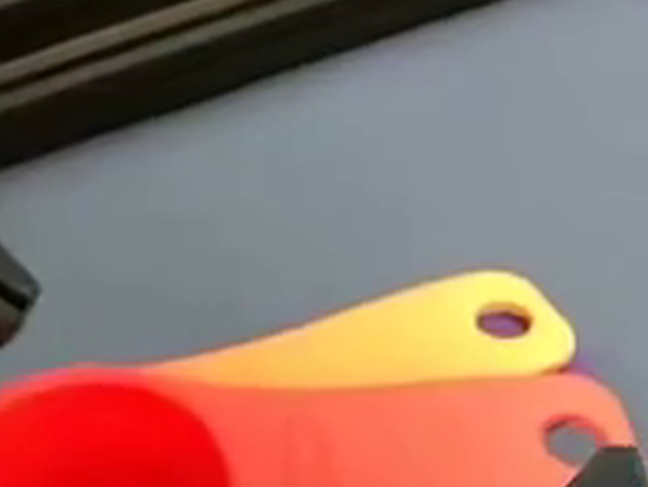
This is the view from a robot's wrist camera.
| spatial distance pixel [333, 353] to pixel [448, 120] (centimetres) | 12.5 |
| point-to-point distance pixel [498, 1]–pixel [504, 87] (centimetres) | 3.8 |
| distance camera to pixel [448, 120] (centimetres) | 30.4 |
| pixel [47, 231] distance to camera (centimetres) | 32.7 |
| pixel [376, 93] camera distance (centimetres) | 32.0 |
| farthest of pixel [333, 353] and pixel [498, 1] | pixel [498, 1] |
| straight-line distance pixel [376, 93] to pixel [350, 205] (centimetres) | 4.2 |
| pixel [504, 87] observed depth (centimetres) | 30.5 |
